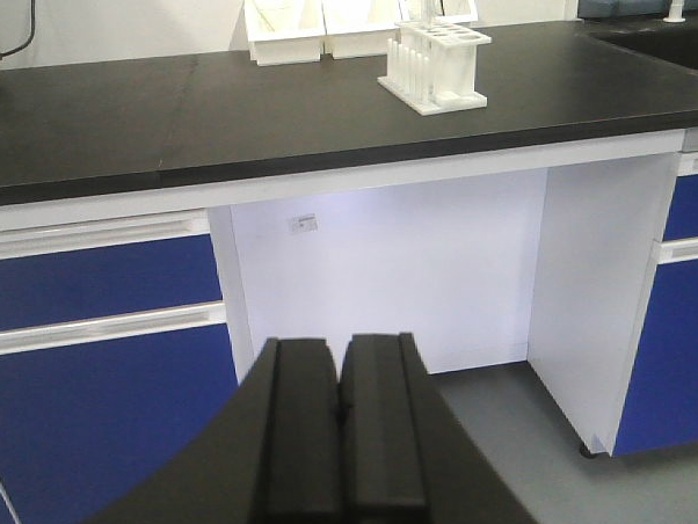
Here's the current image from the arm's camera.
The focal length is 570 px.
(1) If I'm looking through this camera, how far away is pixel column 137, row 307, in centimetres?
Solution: 79.7 centimetres
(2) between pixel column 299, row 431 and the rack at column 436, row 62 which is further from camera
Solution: The rack at column 436, row 62
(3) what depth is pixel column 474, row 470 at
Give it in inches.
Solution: 3.1 inches
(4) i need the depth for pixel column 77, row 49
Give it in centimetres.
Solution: 127.5 centimetres
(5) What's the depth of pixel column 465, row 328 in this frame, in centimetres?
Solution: 138.3 centimetres
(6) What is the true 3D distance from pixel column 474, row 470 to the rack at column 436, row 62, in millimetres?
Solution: 809 millimetres
